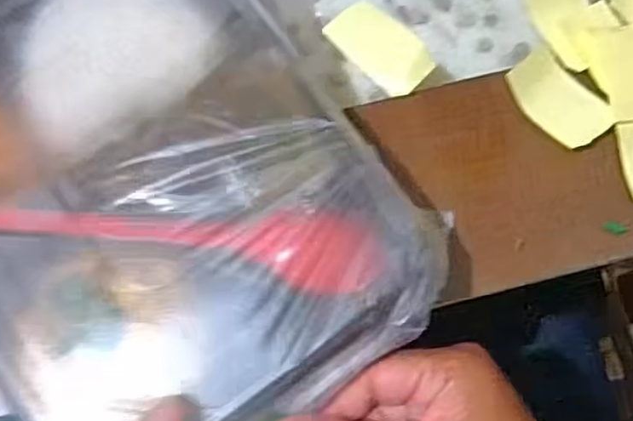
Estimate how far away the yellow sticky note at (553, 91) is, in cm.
33.2
